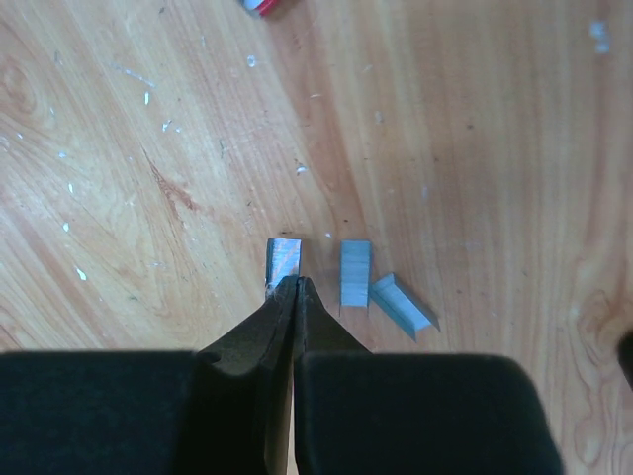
Query: Let me know the depth of the surface at (434, 129). I need it in cm.
Result: 12.9cm.
Query: What's the depth of the surface at (475, 79) in this frame in cm?
Result: 11.9cm.
Query: Estimate depth: the surface at (397, 169). I need it in cm.
Result: 13.8cm.
Query: what depth is the surface at (280, 86) at
I need it in cm.
Result: 12.7cm.
